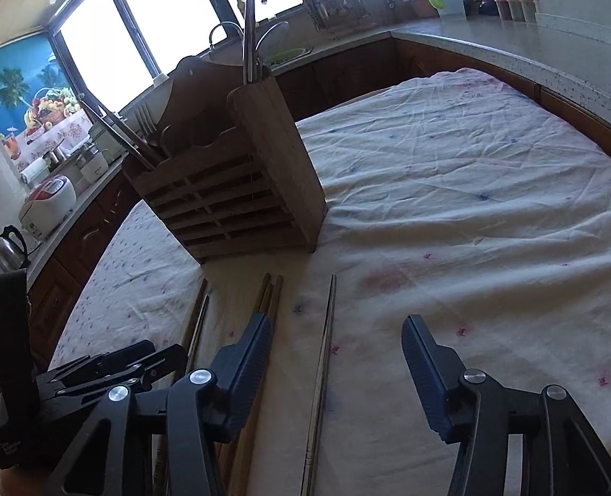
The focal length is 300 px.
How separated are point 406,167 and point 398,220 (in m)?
0.076

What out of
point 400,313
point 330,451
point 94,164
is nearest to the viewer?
point 330,451

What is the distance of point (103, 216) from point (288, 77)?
1.031m

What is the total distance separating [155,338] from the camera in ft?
0.807

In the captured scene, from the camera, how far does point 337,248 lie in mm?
228

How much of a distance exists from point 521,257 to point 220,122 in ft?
0.806

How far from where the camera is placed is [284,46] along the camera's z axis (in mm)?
1392

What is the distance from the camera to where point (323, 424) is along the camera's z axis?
137 millimetres

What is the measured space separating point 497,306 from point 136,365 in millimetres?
229

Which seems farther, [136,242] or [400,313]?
[136,242]

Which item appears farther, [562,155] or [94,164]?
[94,164]

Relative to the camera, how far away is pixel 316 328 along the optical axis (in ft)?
0.607

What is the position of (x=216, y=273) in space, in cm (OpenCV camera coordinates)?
(-8.6, 2.4, 27.5)

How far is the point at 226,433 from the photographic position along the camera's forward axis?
0.067 metres

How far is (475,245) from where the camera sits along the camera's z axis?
0.565 feet

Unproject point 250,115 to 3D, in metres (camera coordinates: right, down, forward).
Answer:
(-0.037, -0.085, 0.176)

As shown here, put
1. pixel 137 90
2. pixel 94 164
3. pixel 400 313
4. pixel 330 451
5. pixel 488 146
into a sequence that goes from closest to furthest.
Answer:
pixel 330 451 < pixel 400 313 < pixel 488 146 < pixel 94 164 < pixel 137 90

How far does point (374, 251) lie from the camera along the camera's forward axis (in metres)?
0.209

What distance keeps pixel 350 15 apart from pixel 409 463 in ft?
5.394

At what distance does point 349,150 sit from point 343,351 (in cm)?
24.8

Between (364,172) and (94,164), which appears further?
(94,164)

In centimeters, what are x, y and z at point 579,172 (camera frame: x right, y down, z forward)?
(22.8, -6.4, 16.2)

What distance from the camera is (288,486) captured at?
0.385ft
